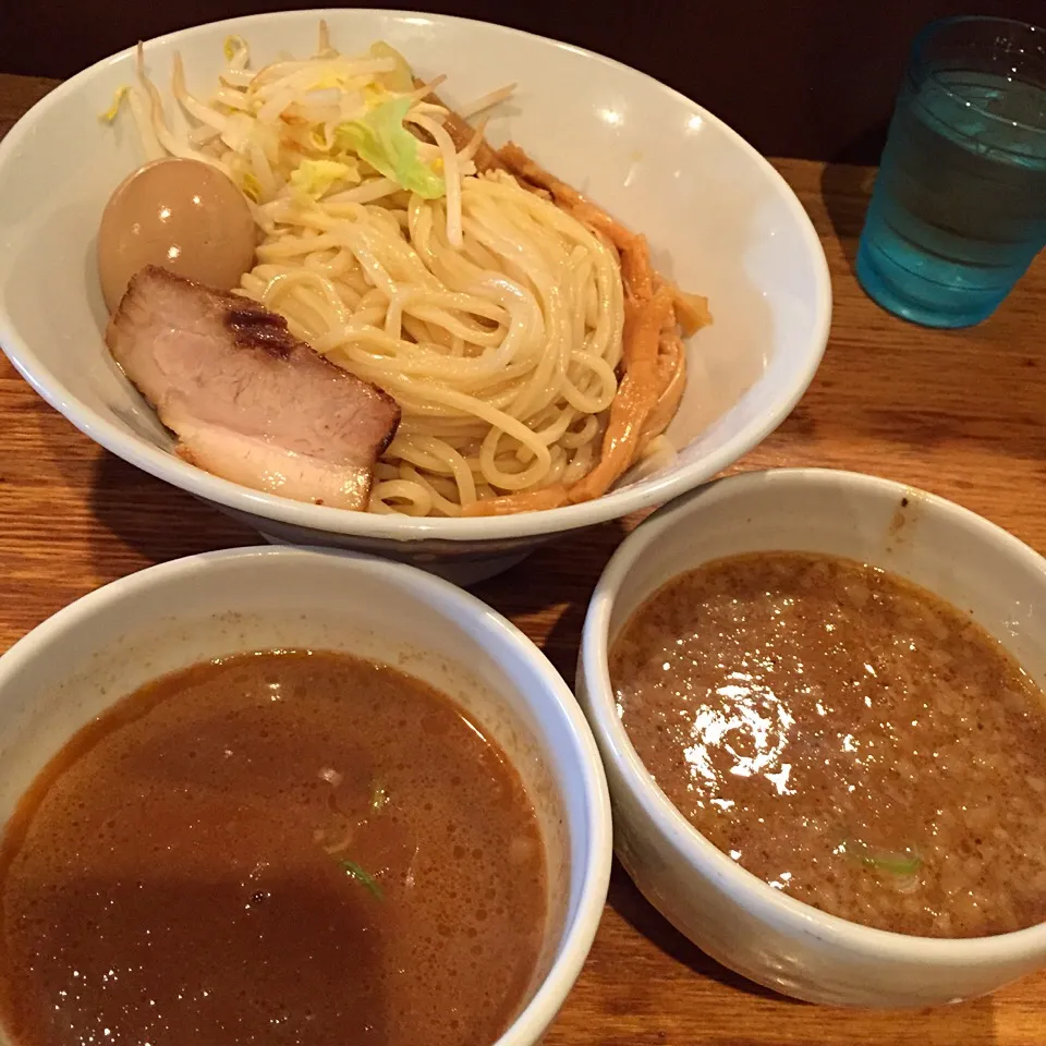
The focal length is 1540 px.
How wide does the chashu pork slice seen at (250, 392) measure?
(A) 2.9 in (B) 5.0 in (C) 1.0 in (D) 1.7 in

D

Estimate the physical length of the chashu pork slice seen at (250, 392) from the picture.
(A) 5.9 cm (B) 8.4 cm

B

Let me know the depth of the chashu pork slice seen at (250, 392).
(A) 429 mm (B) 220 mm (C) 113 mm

A

